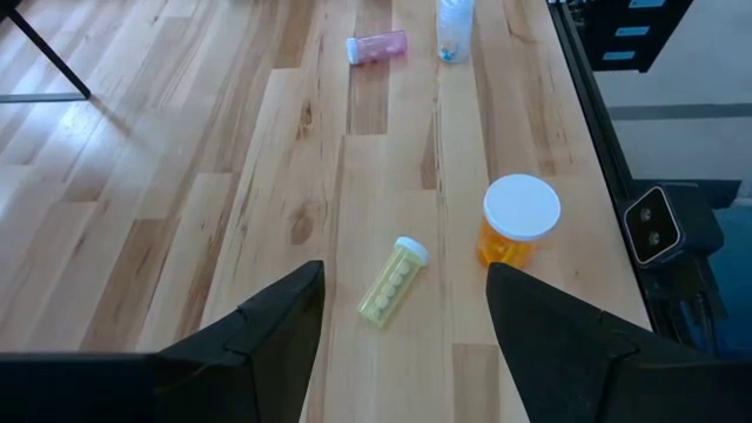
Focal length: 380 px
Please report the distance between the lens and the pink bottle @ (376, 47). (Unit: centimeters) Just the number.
40.3

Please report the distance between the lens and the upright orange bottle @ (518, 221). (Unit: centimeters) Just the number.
22.8

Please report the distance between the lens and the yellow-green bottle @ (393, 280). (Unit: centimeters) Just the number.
28.4

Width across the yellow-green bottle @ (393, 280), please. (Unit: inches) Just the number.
0.9

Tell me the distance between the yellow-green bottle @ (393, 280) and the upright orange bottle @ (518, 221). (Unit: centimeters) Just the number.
10.3

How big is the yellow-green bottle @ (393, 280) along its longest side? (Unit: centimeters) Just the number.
6.6

